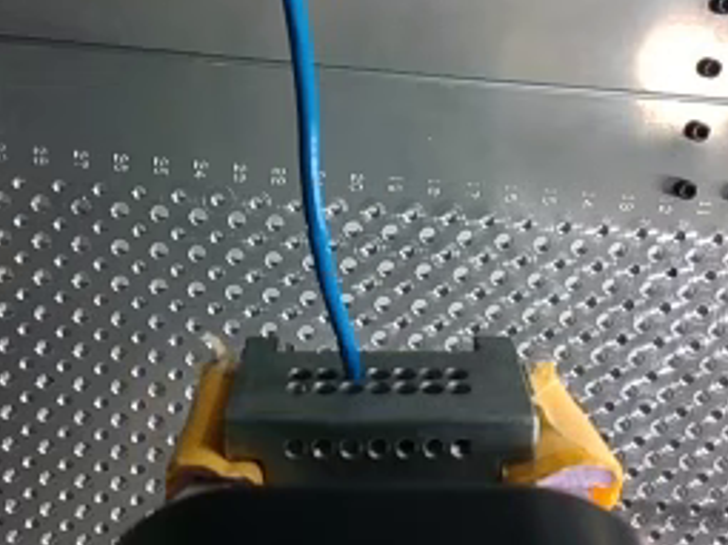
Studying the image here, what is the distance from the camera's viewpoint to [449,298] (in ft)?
1.505

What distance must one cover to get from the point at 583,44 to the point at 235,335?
233mm

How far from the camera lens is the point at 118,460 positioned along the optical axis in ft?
1.600

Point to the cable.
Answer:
(306, 121)

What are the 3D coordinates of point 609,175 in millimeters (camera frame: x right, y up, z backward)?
(125, 50, -439)

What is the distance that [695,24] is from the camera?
0.417m

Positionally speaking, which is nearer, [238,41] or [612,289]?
[238,41]

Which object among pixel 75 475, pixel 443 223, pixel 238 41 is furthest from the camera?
pixel 75 475

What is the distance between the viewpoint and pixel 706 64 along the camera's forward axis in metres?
0.419

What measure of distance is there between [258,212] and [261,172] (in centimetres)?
2.1

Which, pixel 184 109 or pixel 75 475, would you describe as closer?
pixel 184 109

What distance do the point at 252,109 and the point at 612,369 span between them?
0.239m

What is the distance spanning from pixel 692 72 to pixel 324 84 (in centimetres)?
18.1

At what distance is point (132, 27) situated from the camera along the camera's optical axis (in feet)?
1.363

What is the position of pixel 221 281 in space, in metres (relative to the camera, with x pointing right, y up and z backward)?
(-0.076, -0.005, -0.455)

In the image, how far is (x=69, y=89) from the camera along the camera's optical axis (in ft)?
1.393

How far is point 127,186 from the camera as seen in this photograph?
1.443 feet

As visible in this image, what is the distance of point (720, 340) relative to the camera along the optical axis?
1.535 ft
